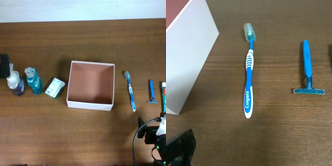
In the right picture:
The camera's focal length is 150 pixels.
The lateral correction needed for the blue toothbrush near (249, 69) is to the left.
Compared with the jaws, the blue razor near (307, 69) is off to the right.
The range from the camera to the blue toothbrush near (249, 69) is 25 centimetres.
Along the gripper's pointing direction, the blue razor near (307, 69) lies ahead of the fingertips by 15 centimetres.
